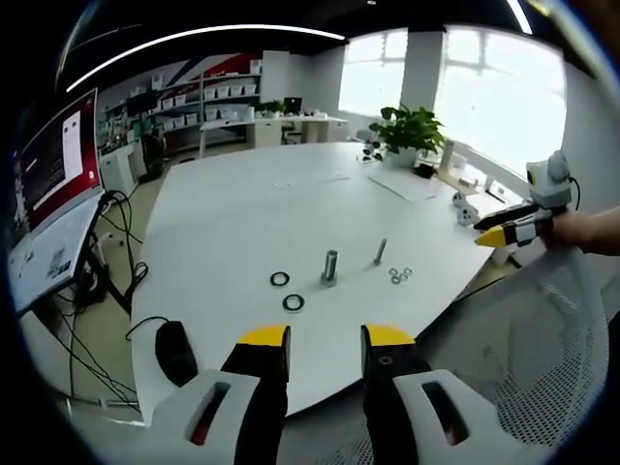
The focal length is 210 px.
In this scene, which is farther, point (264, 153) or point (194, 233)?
point (264, 153)

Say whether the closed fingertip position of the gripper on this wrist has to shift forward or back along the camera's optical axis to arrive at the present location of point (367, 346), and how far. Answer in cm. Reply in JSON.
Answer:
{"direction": "back", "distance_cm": 4.2}

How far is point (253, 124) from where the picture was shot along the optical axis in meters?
2.81

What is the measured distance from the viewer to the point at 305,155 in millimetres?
1017

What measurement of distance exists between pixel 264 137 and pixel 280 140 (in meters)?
0.27

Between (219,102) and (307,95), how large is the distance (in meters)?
2.41

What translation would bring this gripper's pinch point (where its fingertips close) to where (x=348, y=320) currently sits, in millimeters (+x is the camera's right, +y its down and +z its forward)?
(45, 84, 183)

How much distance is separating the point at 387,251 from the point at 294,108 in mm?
4009

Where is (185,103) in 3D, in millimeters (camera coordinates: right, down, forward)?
(-3586, -3494, 3660)

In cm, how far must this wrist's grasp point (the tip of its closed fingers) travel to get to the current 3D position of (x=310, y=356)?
17.7

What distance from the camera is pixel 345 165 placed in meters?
0.93

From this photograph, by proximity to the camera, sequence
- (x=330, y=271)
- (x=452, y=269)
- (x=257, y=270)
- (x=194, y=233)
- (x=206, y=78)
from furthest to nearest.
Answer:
(x=206, y=78), (x=194, y=233), (x=452, y=269), (x=257, y=270), (x=330, y=271)

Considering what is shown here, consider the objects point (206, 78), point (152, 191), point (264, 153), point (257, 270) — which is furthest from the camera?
point (206, 78)

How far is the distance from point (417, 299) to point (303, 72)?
6.24 m

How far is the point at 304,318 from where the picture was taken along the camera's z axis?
0.30 metres

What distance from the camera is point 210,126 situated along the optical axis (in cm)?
253.9

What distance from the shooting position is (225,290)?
0.33 meters

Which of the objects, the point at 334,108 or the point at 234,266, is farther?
the point at 334,108

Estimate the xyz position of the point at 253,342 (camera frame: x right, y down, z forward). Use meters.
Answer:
(-0.032, 0.050, 0.084)

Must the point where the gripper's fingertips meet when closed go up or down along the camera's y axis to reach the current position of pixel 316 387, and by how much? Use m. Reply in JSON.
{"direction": "down", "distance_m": 0.150}

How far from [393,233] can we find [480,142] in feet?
8.39

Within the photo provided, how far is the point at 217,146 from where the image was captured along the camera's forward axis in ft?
13.97

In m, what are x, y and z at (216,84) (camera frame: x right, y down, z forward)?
(-2.755, -3.957, 3.760)

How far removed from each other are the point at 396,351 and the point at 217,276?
14.24 inches

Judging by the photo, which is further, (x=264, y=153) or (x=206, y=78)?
(x=206, y=78)

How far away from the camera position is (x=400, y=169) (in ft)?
3.24

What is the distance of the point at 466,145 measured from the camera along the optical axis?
2.01m
